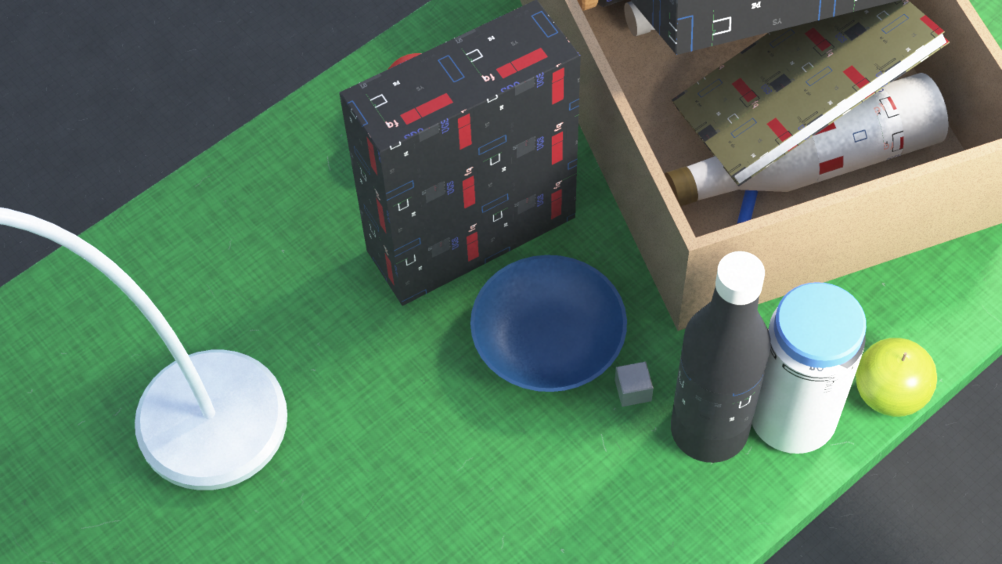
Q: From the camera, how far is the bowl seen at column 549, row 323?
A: 131 cm.
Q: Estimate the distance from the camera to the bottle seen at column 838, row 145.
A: 132 cm.
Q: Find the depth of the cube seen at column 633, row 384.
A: 126 cm.
